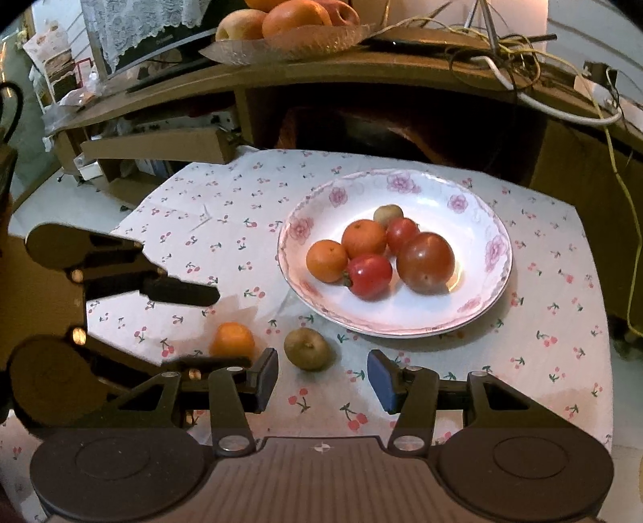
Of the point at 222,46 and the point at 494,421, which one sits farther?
the point at 222,46

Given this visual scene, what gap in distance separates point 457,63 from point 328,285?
0.31 m

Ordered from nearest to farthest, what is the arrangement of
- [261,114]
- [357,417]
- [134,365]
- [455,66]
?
[134,365]
[357,417]
[455,66]
[261,114]

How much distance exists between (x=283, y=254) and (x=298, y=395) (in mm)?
102

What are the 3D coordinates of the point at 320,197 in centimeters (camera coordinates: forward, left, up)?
(26.7, 0.3, 7.9)

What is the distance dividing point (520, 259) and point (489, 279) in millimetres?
67

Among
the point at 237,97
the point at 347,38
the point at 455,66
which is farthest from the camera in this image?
the point at 237,97

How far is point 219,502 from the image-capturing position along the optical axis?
38mm

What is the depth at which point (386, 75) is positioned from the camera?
26.1 centimetres

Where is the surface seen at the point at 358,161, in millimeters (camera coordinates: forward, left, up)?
(355, -44, 154)

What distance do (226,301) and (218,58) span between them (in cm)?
31.6

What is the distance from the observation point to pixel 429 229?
25.2 cm

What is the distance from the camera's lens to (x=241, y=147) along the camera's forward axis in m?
0.42

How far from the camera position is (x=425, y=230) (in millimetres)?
253

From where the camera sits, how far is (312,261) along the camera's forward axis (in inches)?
8.64

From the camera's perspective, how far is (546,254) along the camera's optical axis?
0.22 meters

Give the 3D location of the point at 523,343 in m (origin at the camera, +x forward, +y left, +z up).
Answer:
(0.177, -0.144, -0.043)

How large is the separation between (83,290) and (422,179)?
284 mm

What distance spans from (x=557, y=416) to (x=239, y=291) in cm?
23.6

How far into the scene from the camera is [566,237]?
23.2cm

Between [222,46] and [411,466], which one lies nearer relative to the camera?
[411,466]

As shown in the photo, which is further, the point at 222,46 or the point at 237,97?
the point at 237,97

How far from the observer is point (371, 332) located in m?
0.17
